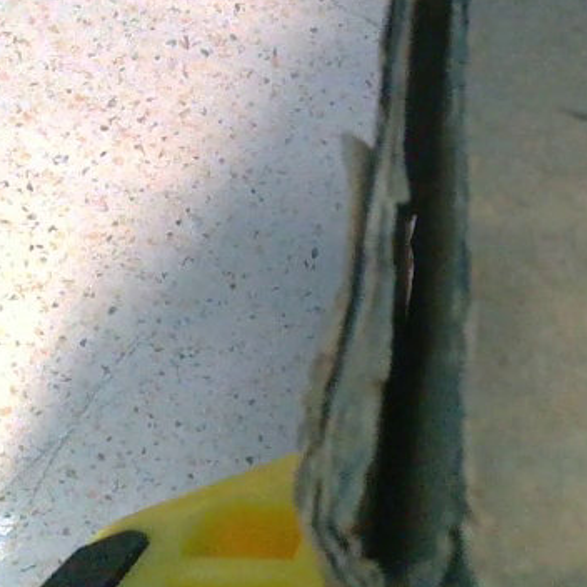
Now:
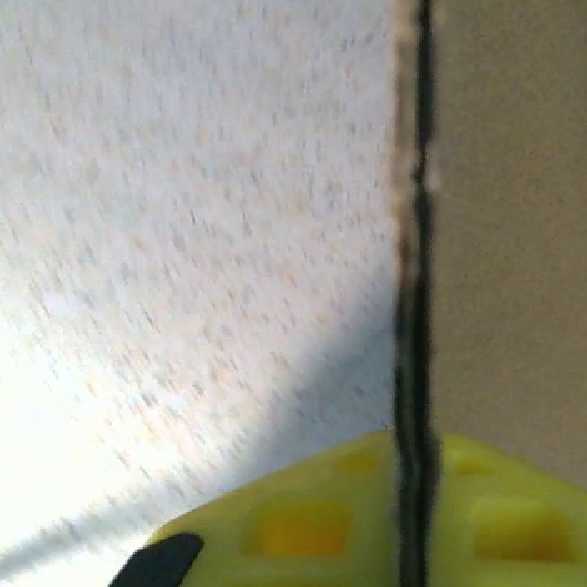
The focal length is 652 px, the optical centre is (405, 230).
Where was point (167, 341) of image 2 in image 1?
out of view
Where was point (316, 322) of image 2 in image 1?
out of view
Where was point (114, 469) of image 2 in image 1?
out of view
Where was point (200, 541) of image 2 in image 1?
on the gripper
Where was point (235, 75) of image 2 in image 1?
out of view
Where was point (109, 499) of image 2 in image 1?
out of view
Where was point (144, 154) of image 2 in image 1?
out of view
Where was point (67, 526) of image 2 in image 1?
out of view
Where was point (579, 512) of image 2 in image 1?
on the gripper
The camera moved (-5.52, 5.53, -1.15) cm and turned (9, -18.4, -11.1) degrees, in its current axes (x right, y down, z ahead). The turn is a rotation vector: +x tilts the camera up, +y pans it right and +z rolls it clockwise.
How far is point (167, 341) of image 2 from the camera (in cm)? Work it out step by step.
Same point in image 1: out of view, so can't triangulate
Depth ~ 32.6 cm
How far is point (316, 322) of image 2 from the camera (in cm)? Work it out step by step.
Same point in image 1: out of view, so can't triangulate
Depth ~ 32.4 cm
